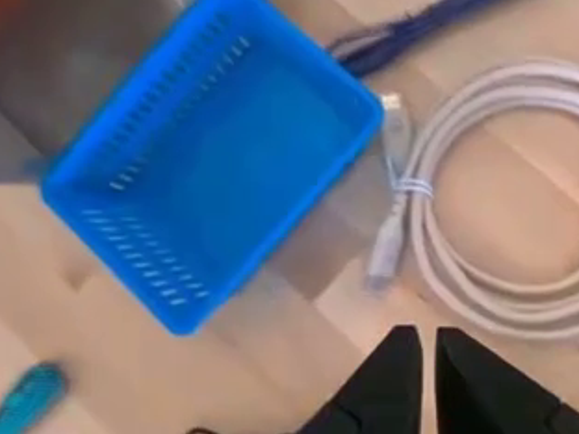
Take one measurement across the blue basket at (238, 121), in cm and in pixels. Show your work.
Real size ≈ 15.2 cm
Opposite edges: (108, 267), (310, 39)
Apparent size = √((310 − 108)² + (267 − 39)²) = 305 px
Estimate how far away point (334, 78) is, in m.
0.30
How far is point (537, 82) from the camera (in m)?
0.34
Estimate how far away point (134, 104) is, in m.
0.31
